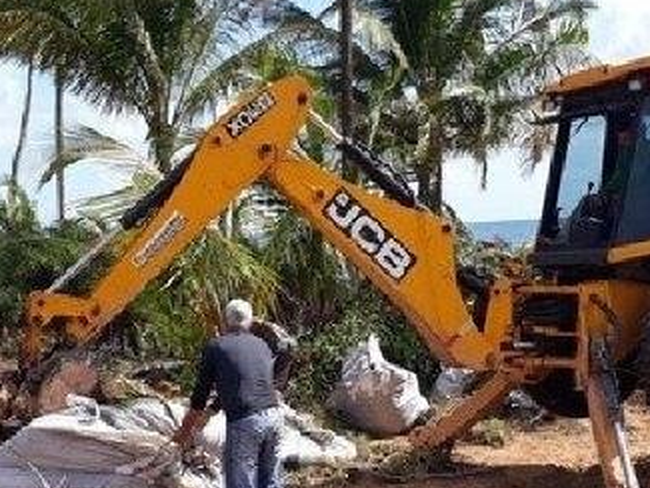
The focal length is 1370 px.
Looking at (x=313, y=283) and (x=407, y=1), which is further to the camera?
(x=407, y=1)

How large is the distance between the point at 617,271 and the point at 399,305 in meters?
1.53

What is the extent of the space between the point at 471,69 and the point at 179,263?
975 centimetres

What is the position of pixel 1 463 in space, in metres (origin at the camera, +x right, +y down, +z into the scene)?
(-1.72, 1.16, 7.35)

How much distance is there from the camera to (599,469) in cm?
1036

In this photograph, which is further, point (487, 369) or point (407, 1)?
point (407, 1)

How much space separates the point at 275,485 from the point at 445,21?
14636 mm

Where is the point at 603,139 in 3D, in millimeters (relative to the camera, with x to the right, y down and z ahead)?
(1976, -746, 9686)

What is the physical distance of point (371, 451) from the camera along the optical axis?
427 inches

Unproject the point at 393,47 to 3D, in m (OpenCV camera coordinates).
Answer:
(0.98, -2.84, 19.69)

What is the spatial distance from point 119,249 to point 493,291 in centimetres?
430

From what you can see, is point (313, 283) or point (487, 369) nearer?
point (487, 369)

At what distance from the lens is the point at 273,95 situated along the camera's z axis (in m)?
8.89

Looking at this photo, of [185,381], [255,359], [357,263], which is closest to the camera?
[255,359]

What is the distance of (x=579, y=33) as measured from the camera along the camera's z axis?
22194 mm

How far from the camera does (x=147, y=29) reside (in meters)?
16.2

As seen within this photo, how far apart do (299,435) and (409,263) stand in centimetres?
189

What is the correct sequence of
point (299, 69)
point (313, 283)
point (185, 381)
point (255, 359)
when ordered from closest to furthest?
point (255, 359) → point (185, 381) → point (313, 283) → point (299, 69)

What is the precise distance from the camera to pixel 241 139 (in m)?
8.76

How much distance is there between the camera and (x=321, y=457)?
10056 mm

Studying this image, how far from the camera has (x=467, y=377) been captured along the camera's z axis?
533 inches

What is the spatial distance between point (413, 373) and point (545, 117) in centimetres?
373

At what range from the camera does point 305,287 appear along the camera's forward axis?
1530 centimetres
